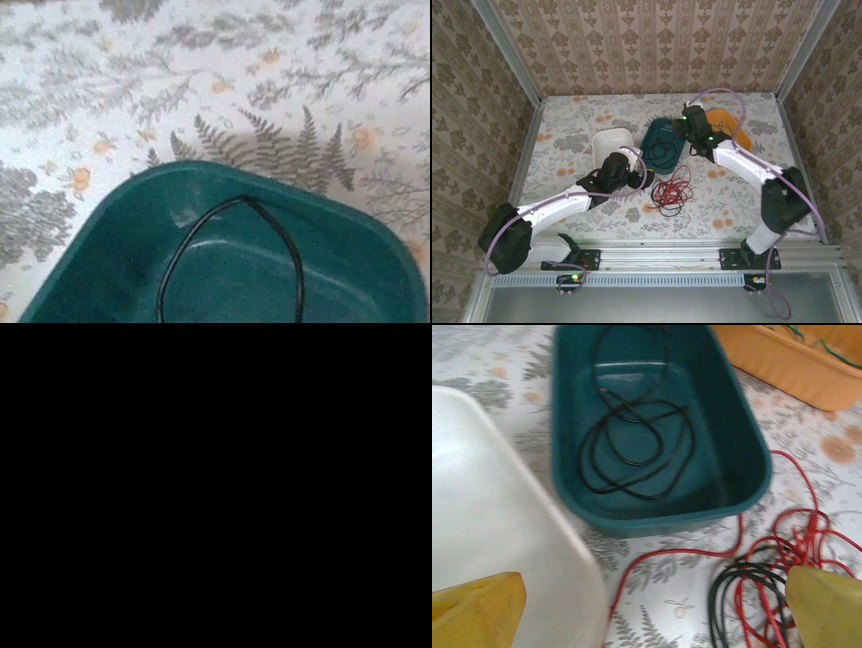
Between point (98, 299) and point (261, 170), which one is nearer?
point (98, 299)

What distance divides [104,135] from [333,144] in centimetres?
15.6

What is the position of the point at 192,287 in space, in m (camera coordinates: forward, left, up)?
(0.303, 0.012, -0.069)

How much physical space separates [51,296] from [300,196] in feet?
0.40

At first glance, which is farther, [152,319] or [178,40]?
[178,40]

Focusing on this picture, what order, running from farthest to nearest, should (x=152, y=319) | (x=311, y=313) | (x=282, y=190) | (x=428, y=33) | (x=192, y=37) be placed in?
(x=192, y=37)
(x=428, y=33)
(x=152, y=319)
(x=311, y=313)
(x=282, y=190)

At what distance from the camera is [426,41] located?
1.177 feet

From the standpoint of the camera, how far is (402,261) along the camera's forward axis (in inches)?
8.48

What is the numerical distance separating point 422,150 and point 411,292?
5.00 inches

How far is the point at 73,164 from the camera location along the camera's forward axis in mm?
381

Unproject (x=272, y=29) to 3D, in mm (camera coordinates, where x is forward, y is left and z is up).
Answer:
(402, -42, 95)

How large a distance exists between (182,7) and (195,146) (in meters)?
0.13

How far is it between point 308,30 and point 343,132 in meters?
0.09

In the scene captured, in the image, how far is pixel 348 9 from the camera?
393 millimetres

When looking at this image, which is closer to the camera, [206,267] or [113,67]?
[206,267]

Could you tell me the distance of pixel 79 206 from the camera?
36.0 cm

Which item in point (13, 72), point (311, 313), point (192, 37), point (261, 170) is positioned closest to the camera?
point (311, 313)

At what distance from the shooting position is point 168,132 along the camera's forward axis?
37.5cm

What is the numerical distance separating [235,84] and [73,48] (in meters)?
0.14

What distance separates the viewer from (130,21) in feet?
1.46

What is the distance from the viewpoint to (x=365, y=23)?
382 millimetres

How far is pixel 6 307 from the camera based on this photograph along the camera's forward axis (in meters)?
0.33

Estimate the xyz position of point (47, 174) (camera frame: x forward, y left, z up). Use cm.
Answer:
(38.3, 11.0, -0.9)
